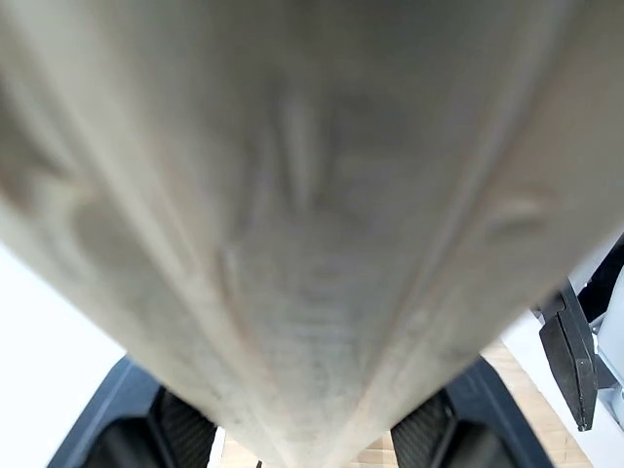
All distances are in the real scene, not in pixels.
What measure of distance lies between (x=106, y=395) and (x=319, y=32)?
2.63 inches

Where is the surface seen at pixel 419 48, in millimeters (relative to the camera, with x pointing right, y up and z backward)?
(11, 21, -30)

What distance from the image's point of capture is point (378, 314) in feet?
0.149

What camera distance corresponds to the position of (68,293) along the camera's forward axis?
4.7 cm

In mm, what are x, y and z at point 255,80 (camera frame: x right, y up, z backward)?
(-6, 19, -32)

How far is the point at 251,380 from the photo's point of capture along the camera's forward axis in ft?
0.180

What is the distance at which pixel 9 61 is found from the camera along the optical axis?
33 mm

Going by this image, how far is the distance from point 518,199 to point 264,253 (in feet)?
0.112

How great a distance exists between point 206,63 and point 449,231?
0.115ft

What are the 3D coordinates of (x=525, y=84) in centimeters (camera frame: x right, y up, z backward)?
(2.3, 1.9, -3.2)

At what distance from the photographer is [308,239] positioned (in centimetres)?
3.9

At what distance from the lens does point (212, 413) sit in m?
0.066

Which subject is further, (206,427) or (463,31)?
(206,427)

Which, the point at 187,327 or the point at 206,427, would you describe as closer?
the point at 187,327

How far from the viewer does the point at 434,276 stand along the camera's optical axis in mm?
43

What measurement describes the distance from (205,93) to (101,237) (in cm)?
2.4

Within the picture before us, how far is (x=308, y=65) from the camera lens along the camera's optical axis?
31mm

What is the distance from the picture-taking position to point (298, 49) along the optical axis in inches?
1.19

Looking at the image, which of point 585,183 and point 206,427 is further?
point 206,427

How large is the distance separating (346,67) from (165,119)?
2.1 centimetres
